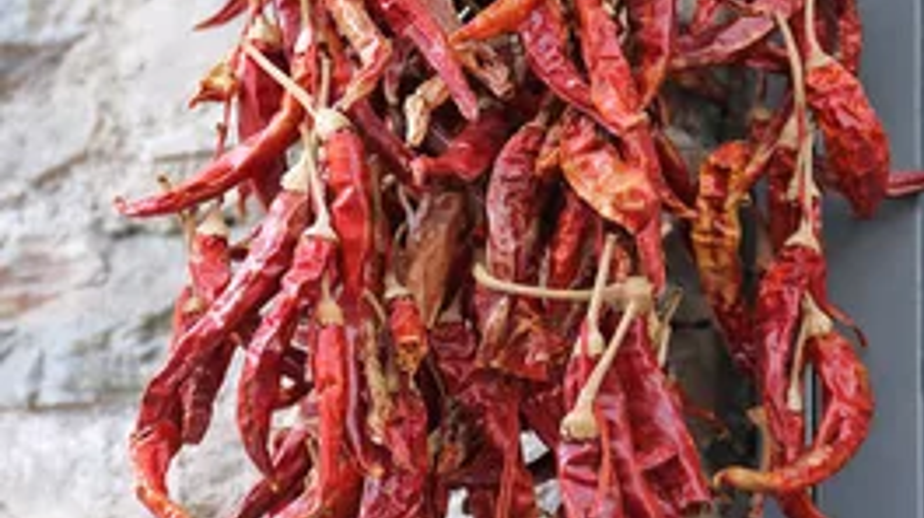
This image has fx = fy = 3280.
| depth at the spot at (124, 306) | 116.8 centimetres |
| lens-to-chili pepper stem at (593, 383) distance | 92.4 centimetres |
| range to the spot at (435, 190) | 97.7 centimetres |
